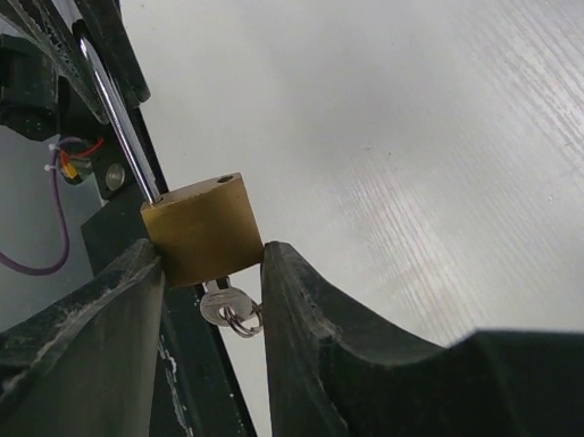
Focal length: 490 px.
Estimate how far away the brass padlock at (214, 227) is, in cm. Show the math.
Actual span: about 2.9 cm
Endpoints: (157, 247), (253, 215)
Span in pixels = sqrt((253 - 157)^2 + (247 - 215)^2) = 101 px
Distance from the camera = focal length * actual span / span in pixels = 490 * 2.9 / 101 = 14.1 cm
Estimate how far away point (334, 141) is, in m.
0.386
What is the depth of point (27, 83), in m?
0.464
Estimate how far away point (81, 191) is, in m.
0.593
